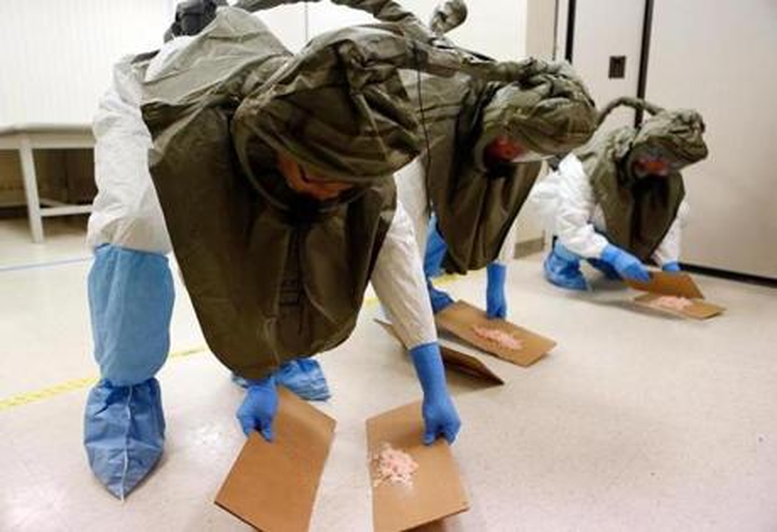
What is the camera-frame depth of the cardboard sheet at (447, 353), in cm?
144.4
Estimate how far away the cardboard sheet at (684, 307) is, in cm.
195.3
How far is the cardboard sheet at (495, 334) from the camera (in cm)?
167.1
